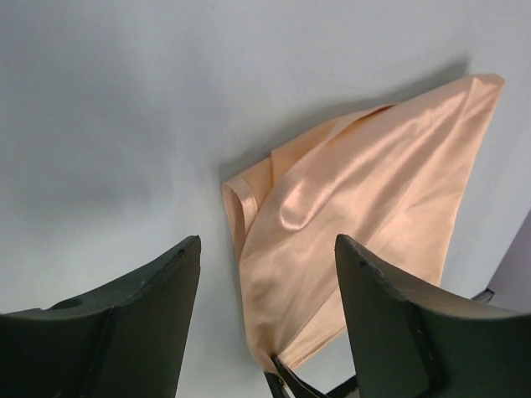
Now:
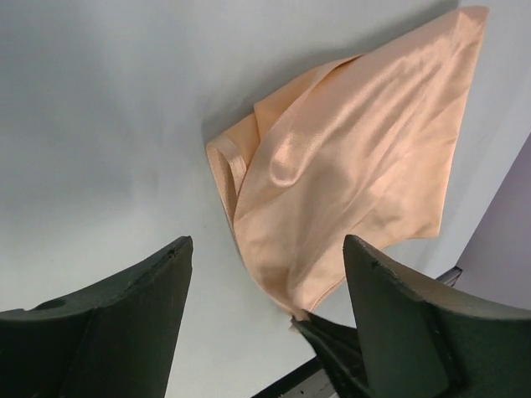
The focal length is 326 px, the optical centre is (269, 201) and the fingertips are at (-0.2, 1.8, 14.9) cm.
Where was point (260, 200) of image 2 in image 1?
[268, 242]
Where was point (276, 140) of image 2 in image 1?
[289, 185]
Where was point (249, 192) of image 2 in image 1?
[257, 232]
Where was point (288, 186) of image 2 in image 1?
[296, 230]
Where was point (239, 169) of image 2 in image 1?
[251, 209]
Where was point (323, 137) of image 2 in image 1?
[333, 187]
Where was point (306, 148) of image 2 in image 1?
[316, 196]
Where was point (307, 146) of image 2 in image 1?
[318, 194]
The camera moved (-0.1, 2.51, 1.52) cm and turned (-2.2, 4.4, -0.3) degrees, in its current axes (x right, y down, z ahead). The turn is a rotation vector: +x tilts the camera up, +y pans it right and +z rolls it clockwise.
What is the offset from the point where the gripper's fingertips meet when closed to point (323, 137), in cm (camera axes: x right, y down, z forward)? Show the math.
Same point in image 1: (333, 187)
Lens distortion: small
With the camera's turn undone = (333, 187) rotated by (2.2, -4.4, 0.3) degrees = (308, 175)
Shift in y = 175 - 137 = 38 px
Pixels from centre = 175 - 201 = -26 px
Depth = (focal length * move down - pixels from centre * move ahead) / shift = (326 * 2.51 - (-26) * 1.52) / 38 = (818.26 - (-39.52)) / 38 = 857.78 / 38 = 22.6 cm
Right of the camera = (x - centre x) * depth / focal length = (323 - 269) * 22.6 / 326 = 3.7 cm
Down from the camera = (y - centre y) * depth / focal length = (137 - 201) * 22.6 / 326 = -4.4 cm
Offset = (right, down, depth) - fingertips = (3.7, -4.4, 22.6) - (-0.2, 1.8, 14.9) = (3.9, -6.2, 7.7) cm
If I closed now, would that point be between the fingertips? no
